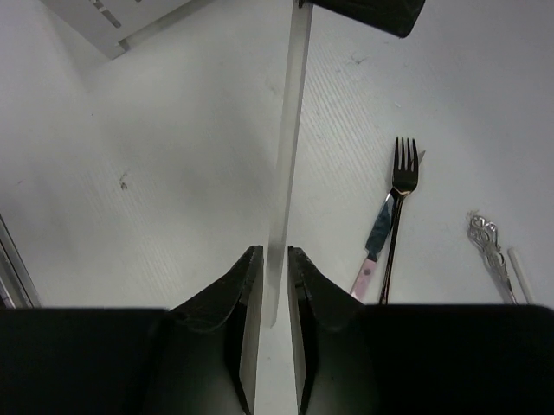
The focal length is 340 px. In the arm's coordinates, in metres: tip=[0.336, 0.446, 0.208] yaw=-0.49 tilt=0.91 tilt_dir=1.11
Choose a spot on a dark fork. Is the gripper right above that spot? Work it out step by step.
Dark fork: at (407, 163)
Going straight down, the gripper lands at: (286, 238)
Offset right in the picture ≈ 0.119 m
Offset up in the picture ≈ 0.072 m
Picture right, in the arm's axes = (cos(yaw), sin(yaw)) = (cos(-0.49), sin(-0.49)) = (0.882, -0.471)
Picture up, in the arm's axes = (-sin(yaw), cos(yaw)) = (0.471, 0.882)
Move = offset right × picture right + offset up × picture up = 0.119 × (0.882, -0.471) + 0.072 × (0.471, 0.882) = (0.139, 0.007) m
Goal = tip + move = (0.336, 0.446) + (0.139, 0.007) = (0.475, 0.453) m
Length of the move = √(0.139² + 0.007²) = 0.139 m
Lined up (within 0.02 m)? 0.139 ≥ 0.02, so no
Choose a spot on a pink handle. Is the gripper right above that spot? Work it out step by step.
Pink handle: at (360, 285)
Going straight down, the gripper lands at: (286, 238)
Offset right in the picture ≈ 0.073 m
Offset up in the picture ≈ -0.048 m
Picture right, in the arm's axes = (cos(yaw), sin(yaw)) = (cos(-0.49), sin(-0.49)) = (0.882, -0.471)
Picture up, in the arm's axes = (-sin(yaw), cos(yaw)) = (0.471, 0.882)
Move = offset right × picture right + offset up × picture up = 0.073 × (0.882, -0.471) + (-0.048) × (0.471, 0.882) = (0.042, -0.077) m
Goal = tip + move = (0.336, 0.446) + (0.042, -0.077) = (0.378, 0.369) m
Length of the move = √(0.042² + (-0.077)²) = 0.088 m
Lined up (within 0.02 m)? 0.088 ≥ 0.02, so no
